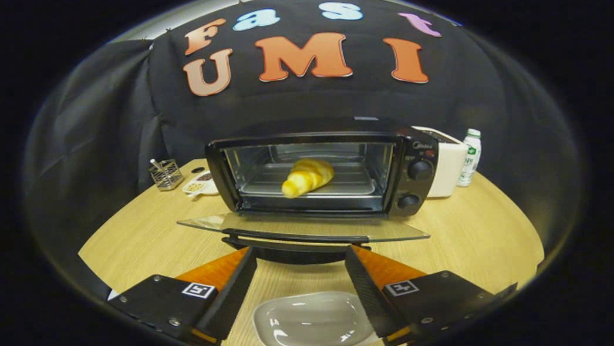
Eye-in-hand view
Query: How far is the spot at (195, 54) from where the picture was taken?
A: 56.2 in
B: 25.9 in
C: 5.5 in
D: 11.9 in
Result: B
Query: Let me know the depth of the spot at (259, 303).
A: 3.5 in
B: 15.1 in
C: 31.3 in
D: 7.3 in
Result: D
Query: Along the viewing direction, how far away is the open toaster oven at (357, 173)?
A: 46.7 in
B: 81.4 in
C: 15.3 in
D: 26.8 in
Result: C
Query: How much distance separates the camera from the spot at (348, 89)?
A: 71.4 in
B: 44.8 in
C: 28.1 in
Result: C
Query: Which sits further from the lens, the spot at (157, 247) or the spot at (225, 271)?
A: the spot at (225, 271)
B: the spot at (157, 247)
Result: B
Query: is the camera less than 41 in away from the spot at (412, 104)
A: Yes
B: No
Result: A
